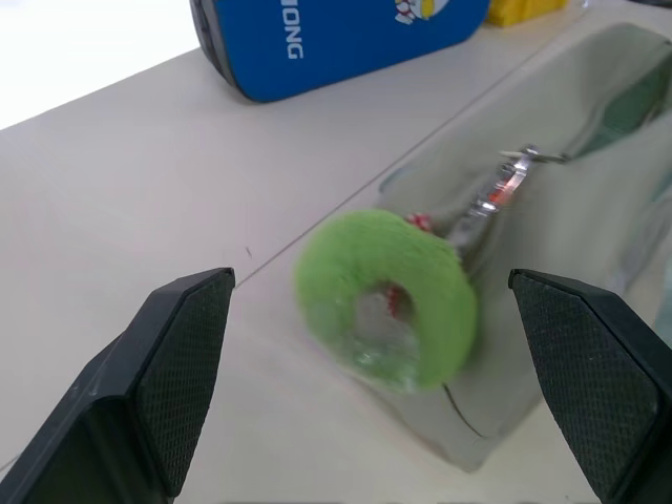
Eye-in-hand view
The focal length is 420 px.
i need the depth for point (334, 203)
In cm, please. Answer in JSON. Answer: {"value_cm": 34.9}
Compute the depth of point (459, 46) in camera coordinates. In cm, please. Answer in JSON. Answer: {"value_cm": 54.5}
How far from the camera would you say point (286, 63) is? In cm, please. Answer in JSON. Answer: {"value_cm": 43.9}
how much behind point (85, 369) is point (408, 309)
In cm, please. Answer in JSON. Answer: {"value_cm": 7.3}
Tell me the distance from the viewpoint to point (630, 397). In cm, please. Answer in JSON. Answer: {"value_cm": 6.2}
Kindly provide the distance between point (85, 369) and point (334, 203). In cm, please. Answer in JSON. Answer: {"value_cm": 29.3}
